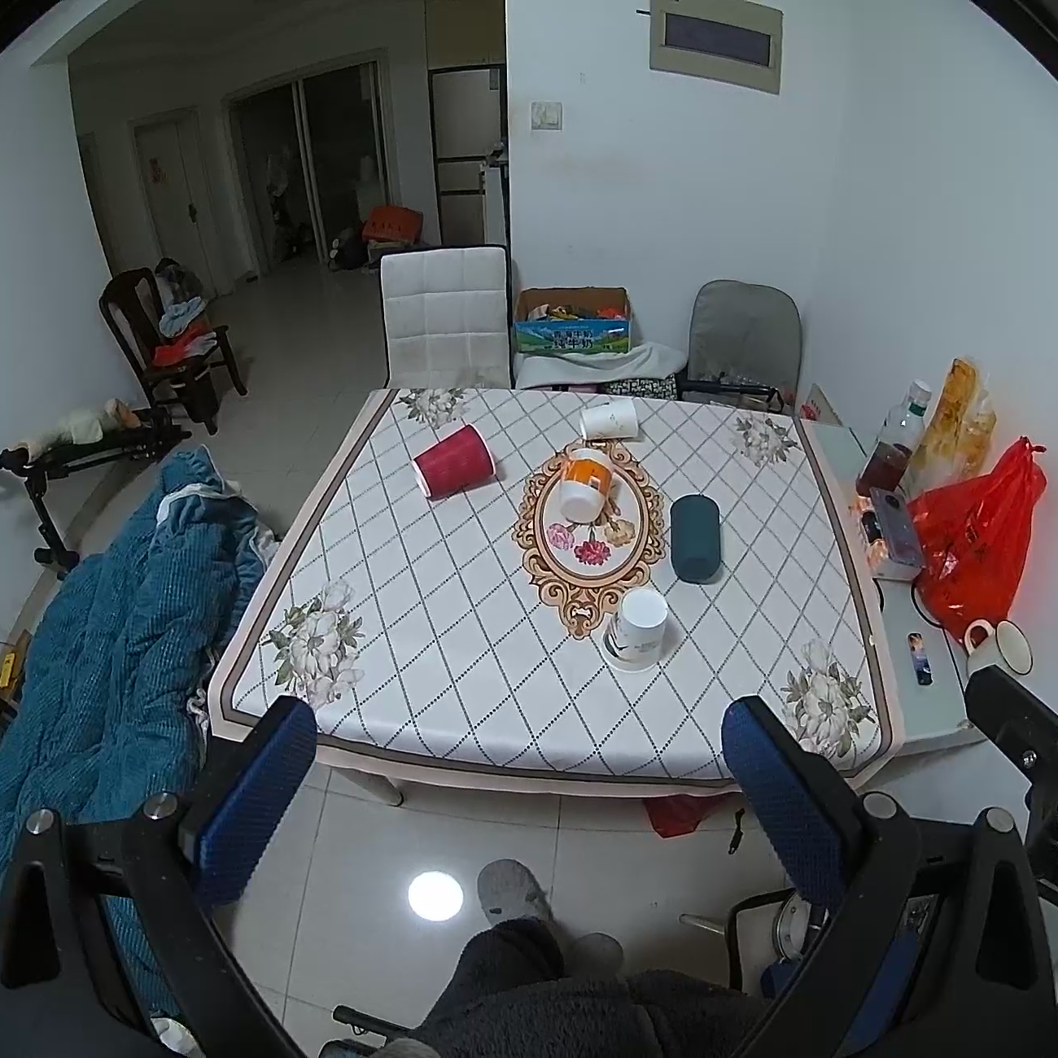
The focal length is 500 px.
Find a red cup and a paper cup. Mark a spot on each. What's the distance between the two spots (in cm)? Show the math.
Red cup: at (461, 461), depth ~ 72.1 cm
Paper cup: at (605, 420), depth ~ 80.1 cm
Difference across the image ~ 24.4 cm
Depth difference = 80.1 - 72.1 = 8.0 cm
Straight-line distance = sqrt(difference across the image**2 + depth difference**2) = sqrt(24.4**2 + 8.0**2) = 25.7 cm
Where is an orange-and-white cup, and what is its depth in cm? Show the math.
Position in the image: (587, 479)
Edge pixels: (572, 522), (596, 450)
Apparent size = sqrt((596 - 572)**2 + (522 - 450)**2) = 76 px
Real size ~ 11.1 cm
Distance from the camera = focal length * real size / apparent size = 500 * 11.1 / 76 = 73.0 cm
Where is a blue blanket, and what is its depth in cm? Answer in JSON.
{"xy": [103, 732], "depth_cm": 85.0}
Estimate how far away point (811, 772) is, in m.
0.077
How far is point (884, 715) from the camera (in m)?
0.491
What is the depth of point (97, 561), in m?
1.067
